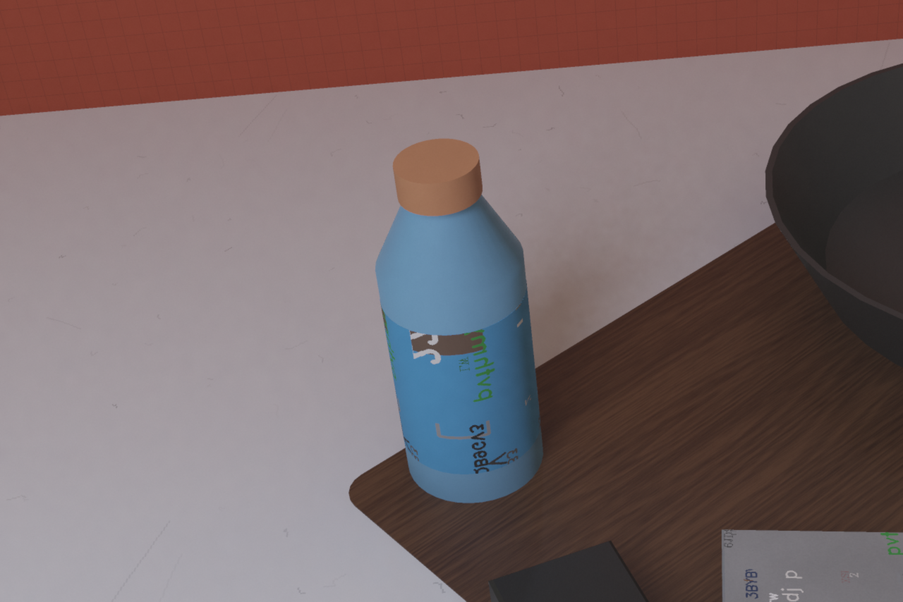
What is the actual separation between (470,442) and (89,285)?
0.842ft

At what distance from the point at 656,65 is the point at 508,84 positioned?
0.08m

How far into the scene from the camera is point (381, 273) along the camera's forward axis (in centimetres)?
53.7

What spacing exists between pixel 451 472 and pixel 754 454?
0.387ft

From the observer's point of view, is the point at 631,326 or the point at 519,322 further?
the point at 631,326

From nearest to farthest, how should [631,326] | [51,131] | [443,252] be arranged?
[443,252] → [631,326] → [51,131]

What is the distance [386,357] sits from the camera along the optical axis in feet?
2.16

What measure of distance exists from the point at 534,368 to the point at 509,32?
533 millimetres

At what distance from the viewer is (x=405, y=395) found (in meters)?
0.56

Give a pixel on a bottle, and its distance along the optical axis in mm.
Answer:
(458,330), 529 mm

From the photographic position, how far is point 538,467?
58.9 cm

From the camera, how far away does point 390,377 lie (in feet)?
2.12

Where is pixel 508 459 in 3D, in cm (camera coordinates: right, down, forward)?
(2.2, 6.0, 57.0)

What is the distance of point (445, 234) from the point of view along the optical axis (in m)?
0.52

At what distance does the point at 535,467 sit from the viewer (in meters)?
0.58

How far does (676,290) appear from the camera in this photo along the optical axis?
67.4 centimetres

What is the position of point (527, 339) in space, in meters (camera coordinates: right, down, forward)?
(0.028, 0.014, 0.554)

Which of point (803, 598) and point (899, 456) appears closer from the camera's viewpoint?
point (803, 598)
